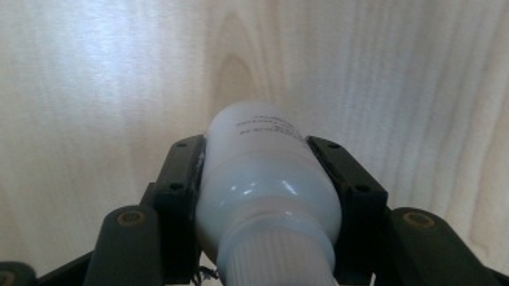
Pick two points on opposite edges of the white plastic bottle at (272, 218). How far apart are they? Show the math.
True size: about 3.2 cm
Edge pixels: (197, 220), (339, 217)
Apparent size = sqrt((339 - 197)^2 + (220 - 217)^2) = 142 px
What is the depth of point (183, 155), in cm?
9.4
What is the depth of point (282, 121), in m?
0.10
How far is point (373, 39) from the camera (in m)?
0.13
